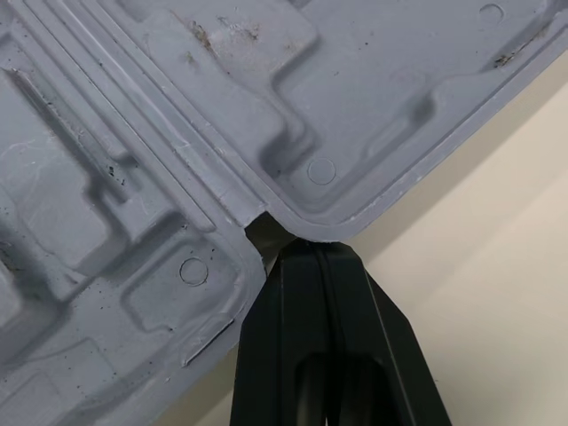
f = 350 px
please estimate depth for the point at (365, 138)
Use a full sentence.

The range from the camera to the point at (365, 138) is 0.103 m.

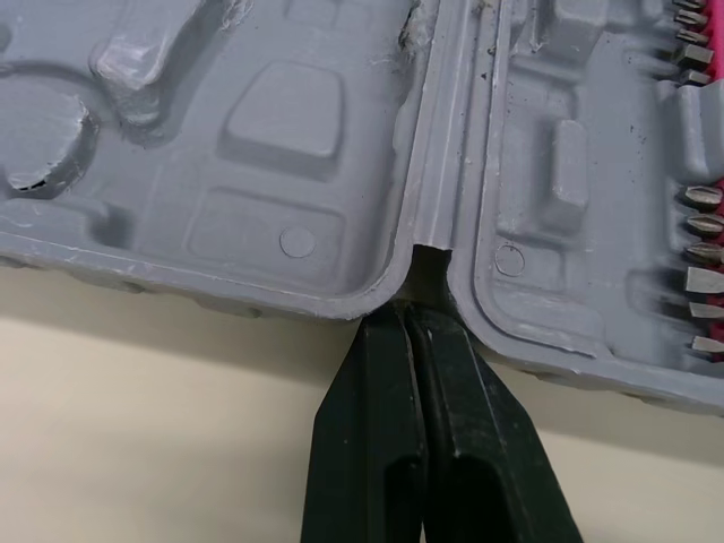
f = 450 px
please estimate depth for the point at (125, 135)
Use a full sentence.

The range from the camera to the point at (125, 135) is 0.103 m.

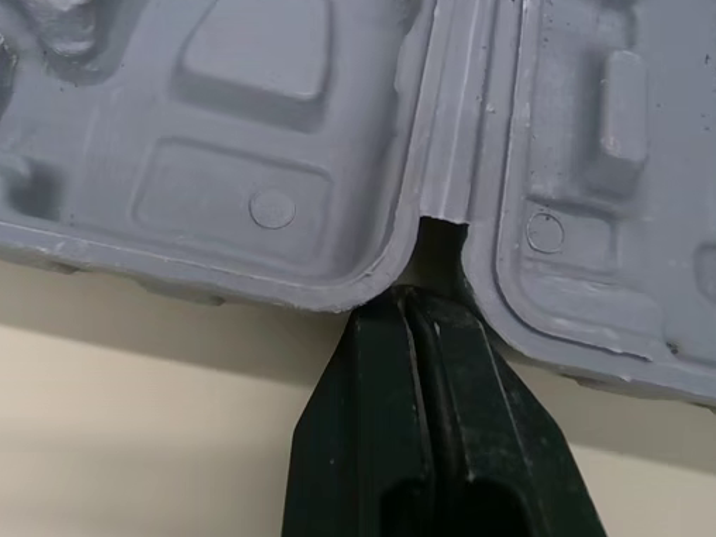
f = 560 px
please estimate depth for the point at (379, 97)
Use a full sentence.

The range from the camera to the point at (379, 97) is 0.105 m.

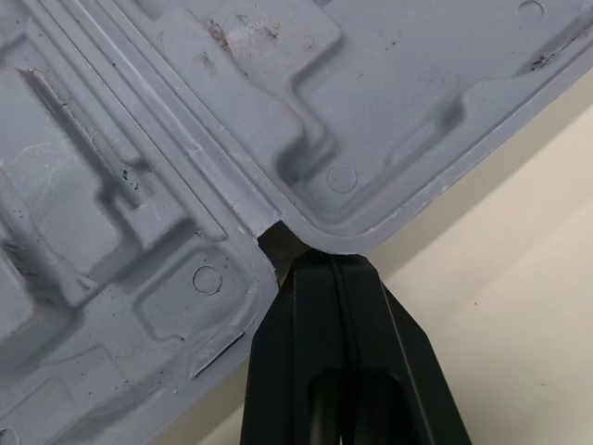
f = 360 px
please estimate depth for the point at (586, 139)
Use a full sentence.

The range from the camera to the point at (586, 139) is 0.106 m.

